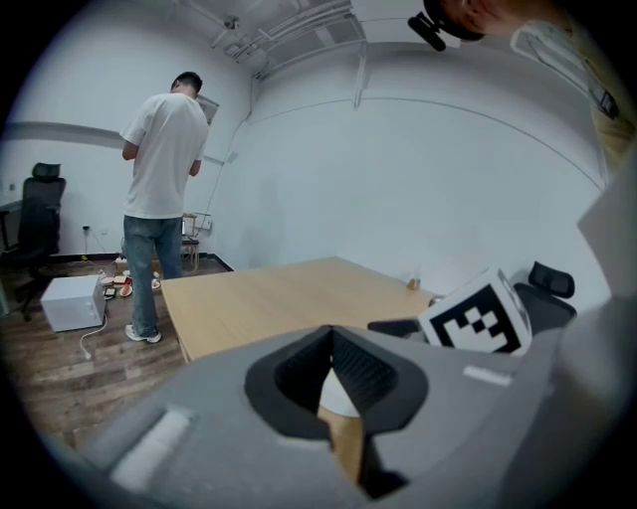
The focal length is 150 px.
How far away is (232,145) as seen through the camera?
150.0 cm

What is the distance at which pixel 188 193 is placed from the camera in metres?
1.356

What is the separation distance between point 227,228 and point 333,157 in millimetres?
1430

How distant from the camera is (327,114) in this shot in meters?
1.000

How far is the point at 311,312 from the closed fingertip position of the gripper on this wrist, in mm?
248

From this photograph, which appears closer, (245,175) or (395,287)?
(395,287)

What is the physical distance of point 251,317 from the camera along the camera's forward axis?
26.2cm

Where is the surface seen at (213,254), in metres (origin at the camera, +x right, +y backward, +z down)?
(-1.454, -1.745, 0.008)

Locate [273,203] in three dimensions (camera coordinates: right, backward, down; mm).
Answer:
(-446, -1279, -453)

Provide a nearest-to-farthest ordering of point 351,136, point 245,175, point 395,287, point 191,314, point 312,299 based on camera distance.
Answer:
point 191,314 < point 312,299 < point 395,287 < point 351,136 < point 245,175

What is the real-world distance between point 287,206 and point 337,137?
27.01 inches

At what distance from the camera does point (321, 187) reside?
1.072m

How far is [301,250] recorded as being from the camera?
117.6 cm

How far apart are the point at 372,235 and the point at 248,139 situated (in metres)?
1.808

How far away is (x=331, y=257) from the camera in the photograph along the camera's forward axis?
37.47 inches

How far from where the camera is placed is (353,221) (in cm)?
98.3

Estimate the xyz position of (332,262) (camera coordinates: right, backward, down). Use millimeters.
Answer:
(57, -841, 54)

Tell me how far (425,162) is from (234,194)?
185.8cm

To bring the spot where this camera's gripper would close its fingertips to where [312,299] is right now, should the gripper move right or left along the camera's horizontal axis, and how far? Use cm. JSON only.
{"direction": "left", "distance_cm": 3.7}

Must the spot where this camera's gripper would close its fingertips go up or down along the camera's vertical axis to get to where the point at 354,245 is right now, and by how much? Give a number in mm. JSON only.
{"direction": "up", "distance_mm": 110}

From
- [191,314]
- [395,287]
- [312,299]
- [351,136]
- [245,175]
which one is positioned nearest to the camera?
[191,314]

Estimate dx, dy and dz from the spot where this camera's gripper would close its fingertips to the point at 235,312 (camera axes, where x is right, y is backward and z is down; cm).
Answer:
(-17.8, -14.7, 6.2)

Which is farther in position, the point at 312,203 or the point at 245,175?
the point at 245,175

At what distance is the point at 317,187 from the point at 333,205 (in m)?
0.208

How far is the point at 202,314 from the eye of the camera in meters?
0.216

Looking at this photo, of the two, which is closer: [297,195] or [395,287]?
[395,287]

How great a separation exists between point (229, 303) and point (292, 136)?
1.482 metres
